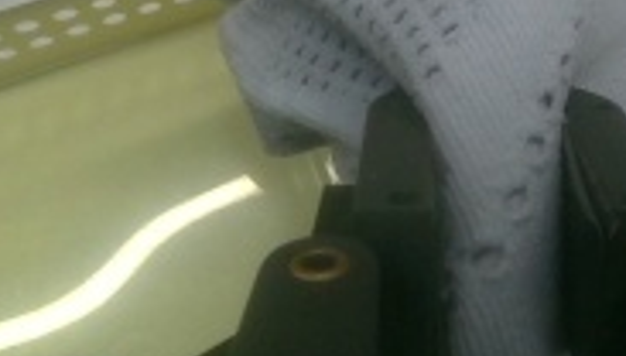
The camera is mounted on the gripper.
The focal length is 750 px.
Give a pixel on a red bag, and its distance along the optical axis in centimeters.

I'd need a view that shows the red bag, and this one doesn't.

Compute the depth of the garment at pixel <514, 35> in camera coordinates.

9.3 cm

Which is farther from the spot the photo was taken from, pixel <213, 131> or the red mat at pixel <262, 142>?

I don't see the red mat anywhere in the frame.

